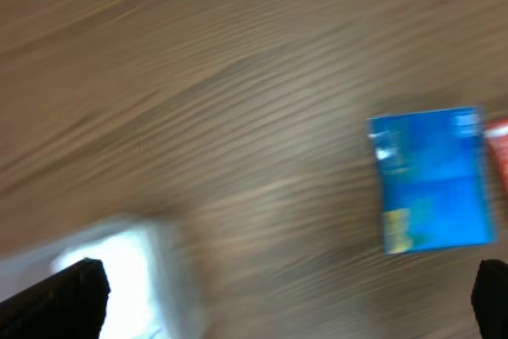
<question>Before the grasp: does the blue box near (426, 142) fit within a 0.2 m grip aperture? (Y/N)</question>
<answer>Y</answer>
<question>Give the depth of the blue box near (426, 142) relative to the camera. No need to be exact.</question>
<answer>Its depth is about 31 cm.</answer>
